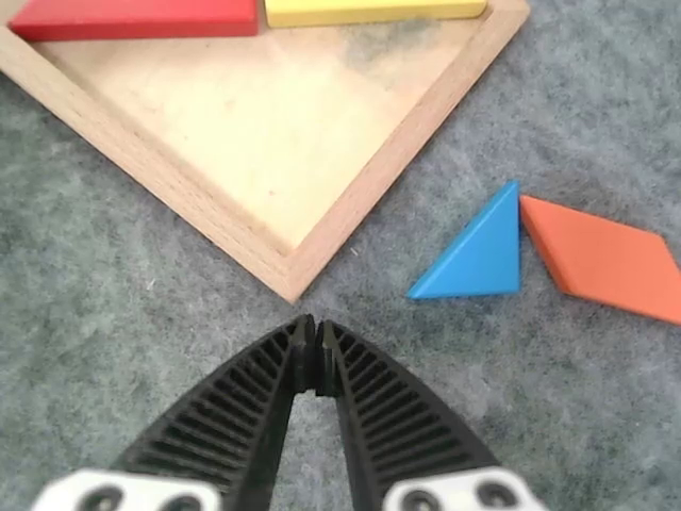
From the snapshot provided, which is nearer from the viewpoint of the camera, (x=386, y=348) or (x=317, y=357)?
(x=317, y=357)

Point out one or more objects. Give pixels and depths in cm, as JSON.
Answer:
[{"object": "light blue triangle", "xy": [479, 261], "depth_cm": 14.9}, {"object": "orange parallelogram", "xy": [601, 261], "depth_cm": 15.2}]

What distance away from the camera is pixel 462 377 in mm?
153

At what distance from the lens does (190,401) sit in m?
0.09

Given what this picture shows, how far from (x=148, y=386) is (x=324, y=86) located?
0.11 m

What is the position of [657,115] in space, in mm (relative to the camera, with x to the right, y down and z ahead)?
(111, -46, 167)

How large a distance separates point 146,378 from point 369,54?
122mm

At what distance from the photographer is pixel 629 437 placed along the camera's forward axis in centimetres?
15.7

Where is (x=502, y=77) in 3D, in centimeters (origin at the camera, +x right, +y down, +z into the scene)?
(5.6, -5.8, 16.2)

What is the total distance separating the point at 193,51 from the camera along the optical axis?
0.491 ft

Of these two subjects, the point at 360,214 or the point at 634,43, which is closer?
the point at 360,214

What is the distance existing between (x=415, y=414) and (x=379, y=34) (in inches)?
4.67

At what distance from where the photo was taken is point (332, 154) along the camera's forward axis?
0.15m

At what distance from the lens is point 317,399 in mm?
149

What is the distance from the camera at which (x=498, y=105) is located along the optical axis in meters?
0.16

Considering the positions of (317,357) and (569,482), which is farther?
(569,482)

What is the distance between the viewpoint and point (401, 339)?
153 millimetres

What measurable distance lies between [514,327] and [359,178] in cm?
6.9
